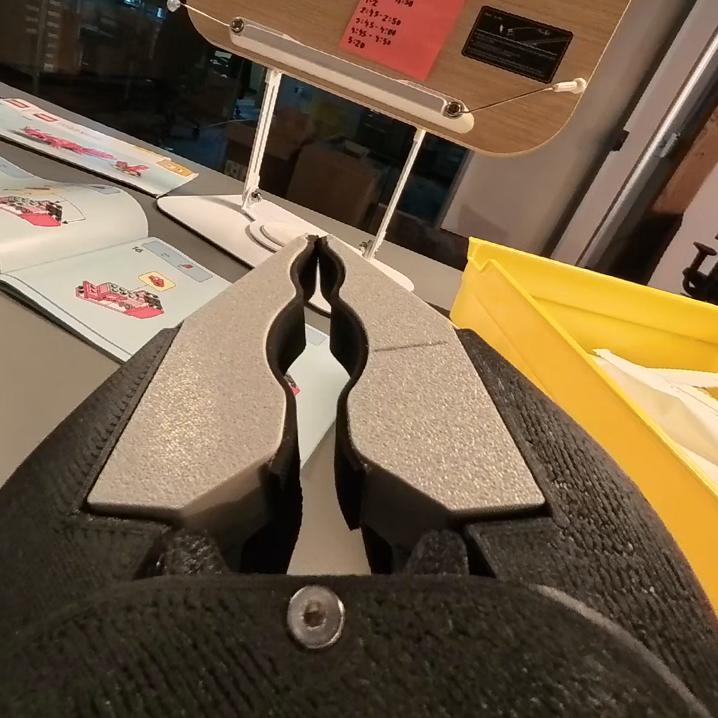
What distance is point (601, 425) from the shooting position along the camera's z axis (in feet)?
0.579

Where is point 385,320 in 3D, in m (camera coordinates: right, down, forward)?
(0.005, -0.009, 0.100)

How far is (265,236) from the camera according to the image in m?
0.426

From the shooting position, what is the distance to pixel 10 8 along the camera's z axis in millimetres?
2648

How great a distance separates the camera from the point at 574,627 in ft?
0.185

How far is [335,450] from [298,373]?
0.187 feet

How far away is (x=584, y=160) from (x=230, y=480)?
4.356 meters

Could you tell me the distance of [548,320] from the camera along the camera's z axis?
0.206 m

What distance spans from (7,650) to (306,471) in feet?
0.573

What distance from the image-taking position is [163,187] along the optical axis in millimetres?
445

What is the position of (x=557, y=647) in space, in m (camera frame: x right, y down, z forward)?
(0.019, 0.027, 0.055)

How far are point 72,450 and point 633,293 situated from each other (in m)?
0.337

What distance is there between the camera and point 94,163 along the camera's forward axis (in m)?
0.428

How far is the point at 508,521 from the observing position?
69 millimetres

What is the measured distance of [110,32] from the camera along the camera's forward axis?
11.254 ft

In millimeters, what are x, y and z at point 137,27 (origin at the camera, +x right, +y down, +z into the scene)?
(-1888, -2821, 3547)

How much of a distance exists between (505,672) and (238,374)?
0.181 ft
